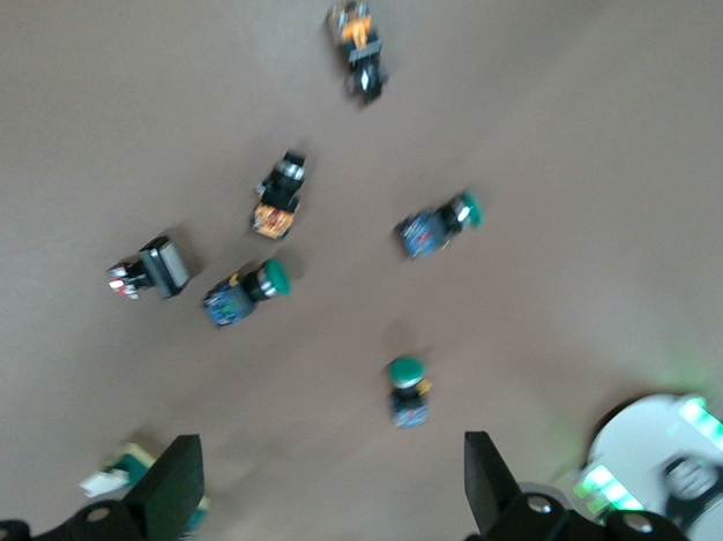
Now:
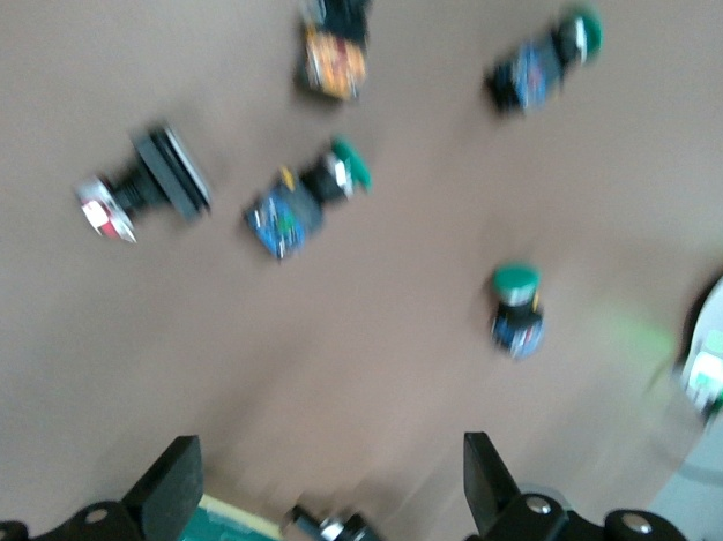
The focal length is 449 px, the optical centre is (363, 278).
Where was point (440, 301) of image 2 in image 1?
[347, 373]
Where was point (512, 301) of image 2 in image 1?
[398, 385]
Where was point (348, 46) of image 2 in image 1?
[281, 210]
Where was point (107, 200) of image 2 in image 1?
[124, 276]
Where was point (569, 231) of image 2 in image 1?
[467, 341]
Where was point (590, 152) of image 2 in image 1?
[489, 286]
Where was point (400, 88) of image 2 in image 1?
[326, 229]
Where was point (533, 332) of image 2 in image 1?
[418, 410]
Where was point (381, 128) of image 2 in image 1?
[310, 253]
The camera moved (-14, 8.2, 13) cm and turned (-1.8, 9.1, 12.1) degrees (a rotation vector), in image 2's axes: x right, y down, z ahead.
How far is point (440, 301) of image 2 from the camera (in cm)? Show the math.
Same point in image 1: (347, 373)
Lens distortion: small
Without the rotation = (347, 373) rotated by (1.8, -9.1, -12.1) degrees = (295, 369)
Shift in x = 295 - 440 = -145 px
Pixels from centre = 295 - 363 = -68 px
Depth = (focal length * move right - pixels from centre * move ahead) / shift = (449 * (-14) - (-68) * 13) / (-145) = (-6286 - (-884)) / (-145) = -5402 / (-145) = 37.3 cm
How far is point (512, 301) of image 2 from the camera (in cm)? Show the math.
Same point in image 1: (398, 385)
Lens distortion: small
Without the rotation = (398, 385) rotated by (1.8, -9.1, -12.1) degrees = (347, 368)
Shift in x = 347 - 512 = -165 px
Pixels from centre = 347 - 363 = -16 px
Depth = (focal length * move right - pixels from centre * move ahead) / shift = (449 * (-14) - (-16) * 13) / (-165) = (-6286 - (-208)) / (-165) = -6078 / (-165) = 36.8 cm
